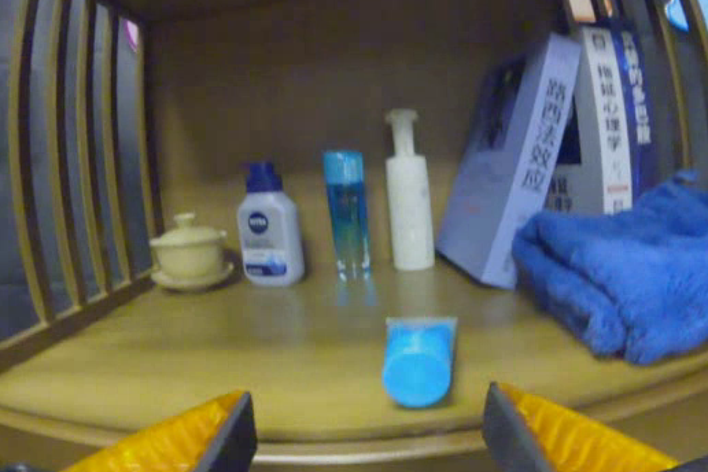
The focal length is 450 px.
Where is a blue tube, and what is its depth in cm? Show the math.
Position in the image: (420, 361)
Edge pixels: (383, 361), (453, 363)
Span in the image = √((453 - 383)² + (363 - 361)²) = 70 px
Physical span ≈ 3.0 cm
Depth = focal length · physical span / span in the image = 450 · 3.0 / 70 = 19.3 cm
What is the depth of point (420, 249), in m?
0.467
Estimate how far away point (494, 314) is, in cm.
30.8
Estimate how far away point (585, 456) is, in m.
0.090
